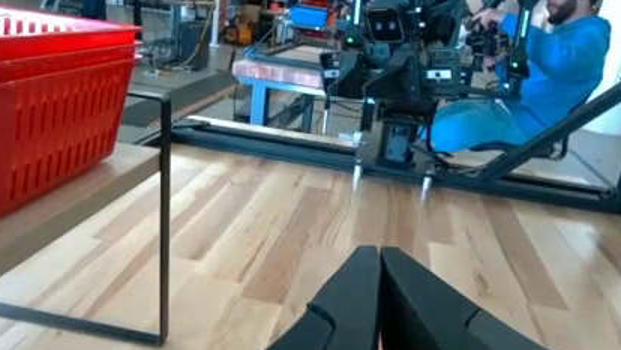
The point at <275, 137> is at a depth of 33.9 inches.
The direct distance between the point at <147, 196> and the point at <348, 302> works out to 22.4 inches.
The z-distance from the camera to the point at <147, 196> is 23.9 inches.
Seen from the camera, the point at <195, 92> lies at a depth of 167.4 inches.
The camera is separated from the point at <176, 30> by 166.5 inches.
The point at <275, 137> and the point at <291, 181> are 6.6 inches apart.
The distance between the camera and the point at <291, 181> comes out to 28.1 inches.
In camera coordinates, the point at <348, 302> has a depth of 3.0 inches.
